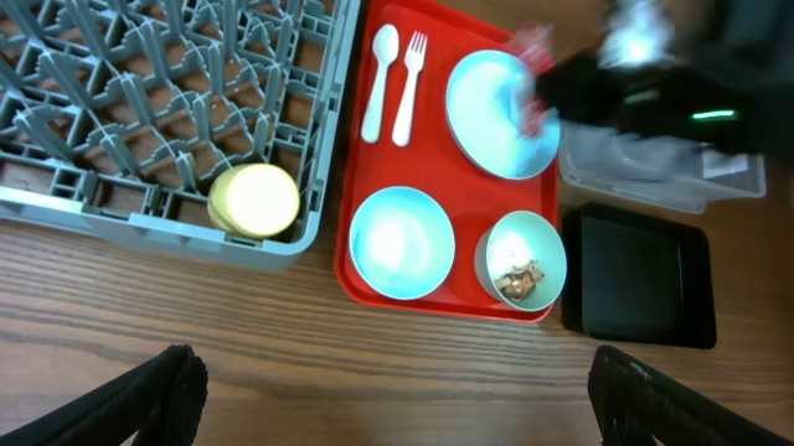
The estimated width of the small pale blue bowl seen at column 401, row 239 is 11.4 cm.
The true width of the small pale green round bowl seen at column 522, row 239 is 11.5 cm.
Seen from the camera, the small pale green round bowl seen at column 522, row 239 lies at a depth of 52.2 cm.
The small pale blue bowl seen at column 401, row 239 has a depth from the camera of 46.7 cm.
